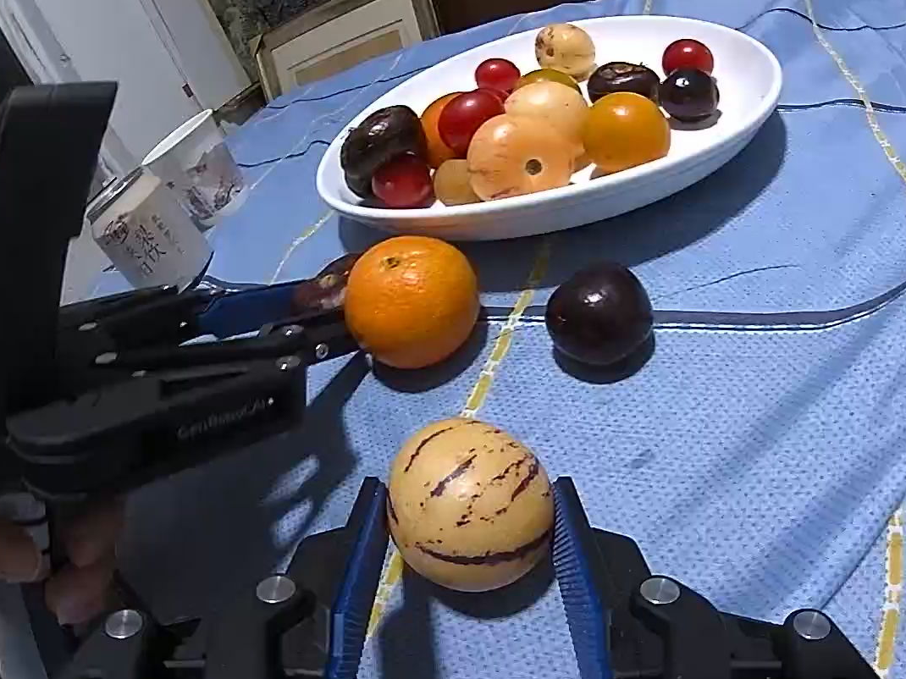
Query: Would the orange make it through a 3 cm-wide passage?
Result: no
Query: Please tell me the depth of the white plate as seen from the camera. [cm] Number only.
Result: 18
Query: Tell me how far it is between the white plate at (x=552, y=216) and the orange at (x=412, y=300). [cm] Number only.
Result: 6
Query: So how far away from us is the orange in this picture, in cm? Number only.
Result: 16
